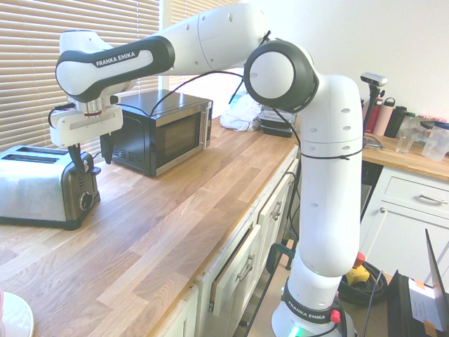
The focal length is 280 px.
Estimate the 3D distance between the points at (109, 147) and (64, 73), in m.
0.304
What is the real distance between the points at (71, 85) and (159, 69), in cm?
18.3
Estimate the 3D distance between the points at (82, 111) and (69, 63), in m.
0.179
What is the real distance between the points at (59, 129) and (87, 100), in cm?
13.8
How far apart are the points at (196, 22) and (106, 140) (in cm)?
44.9
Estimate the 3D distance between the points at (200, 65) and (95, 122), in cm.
36.7
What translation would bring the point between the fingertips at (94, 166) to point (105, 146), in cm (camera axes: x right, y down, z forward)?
2.9, -5.7, 0.8
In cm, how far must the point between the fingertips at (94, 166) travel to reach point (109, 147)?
6.7
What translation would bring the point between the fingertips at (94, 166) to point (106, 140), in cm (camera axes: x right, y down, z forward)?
3.6, -7.4, -0.4
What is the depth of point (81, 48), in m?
0.620
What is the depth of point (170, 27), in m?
0.509
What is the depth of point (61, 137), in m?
0.658
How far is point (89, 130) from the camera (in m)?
0.722
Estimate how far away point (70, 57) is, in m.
0.529
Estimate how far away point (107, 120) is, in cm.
76.6
